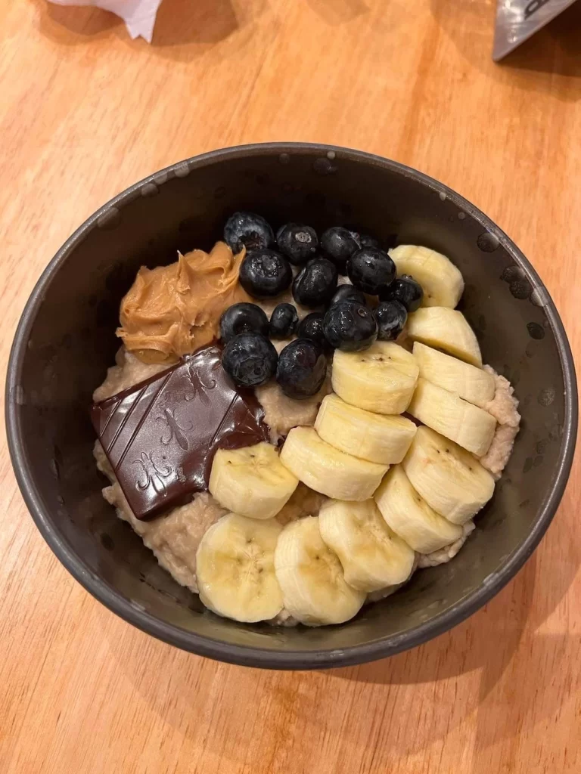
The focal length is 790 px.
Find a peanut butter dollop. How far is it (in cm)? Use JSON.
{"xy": [181, 304], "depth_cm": 24.0}
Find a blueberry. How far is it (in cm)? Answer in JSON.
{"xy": [301, 368], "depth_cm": 22.0}
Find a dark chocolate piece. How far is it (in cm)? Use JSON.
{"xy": [175, 431], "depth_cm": 23.0}
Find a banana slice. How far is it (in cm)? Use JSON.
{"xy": [239, 569], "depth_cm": 21.5}
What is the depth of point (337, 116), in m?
0.29
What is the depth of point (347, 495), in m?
0.21
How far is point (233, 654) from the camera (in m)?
0.18
